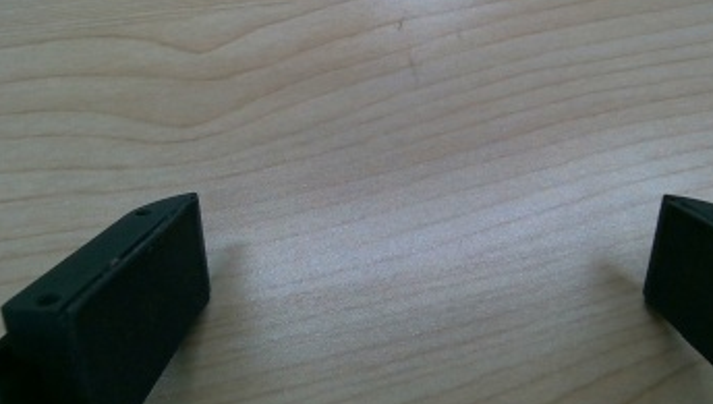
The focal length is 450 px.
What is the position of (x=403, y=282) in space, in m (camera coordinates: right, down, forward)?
(0.010, 0.018, 0.098)

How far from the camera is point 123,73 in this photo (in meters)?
0.126

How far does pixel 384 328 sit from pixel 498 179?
0.044m

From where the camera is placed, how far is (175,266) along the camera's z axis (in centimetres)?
7.7

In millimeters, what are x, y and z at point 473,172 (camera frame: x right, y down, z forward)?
(29, -7, 108)

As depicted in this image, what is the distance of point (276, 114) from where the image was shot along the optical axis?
11.8 cm

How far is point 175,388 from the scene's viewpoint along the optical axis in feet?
0.305

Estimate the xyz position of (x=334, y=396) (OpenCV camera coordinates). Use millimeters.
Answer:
(-4, 38, 90)

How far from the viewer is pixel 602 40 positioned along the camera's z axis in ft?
0.400

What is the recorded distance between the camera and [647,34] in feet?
0.400

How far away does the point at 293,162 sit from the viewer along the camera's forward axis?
0.112m

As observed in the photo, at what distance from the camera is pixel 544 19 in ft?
0.414

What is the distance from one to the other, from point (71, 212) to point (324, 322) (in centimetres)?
6.6

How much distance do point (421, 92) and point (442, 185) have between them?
0.028 metres

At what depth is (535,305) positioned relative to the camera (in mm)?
94

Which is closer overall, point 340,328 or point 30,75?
point 340,328

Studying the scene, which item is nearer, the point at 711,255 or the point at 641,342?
the point at 711,255

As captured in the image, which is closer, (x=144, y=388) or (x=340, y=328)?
(x=144, y=388)

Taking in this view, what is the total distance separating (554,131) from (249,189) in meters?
0.077

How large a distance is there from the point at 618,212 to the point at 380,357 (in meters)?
0.064

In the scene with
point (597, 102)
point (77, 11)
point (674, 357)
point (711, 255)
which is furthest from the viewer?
point (77, 11)

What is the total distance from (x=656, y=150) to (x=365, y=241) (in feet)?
0.250

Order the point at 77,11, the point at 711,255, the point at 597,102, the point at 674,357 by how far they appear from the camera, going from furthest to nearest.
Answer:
the point at 77,11, the point at 597,102, the point at 674,357, the point at 711,255
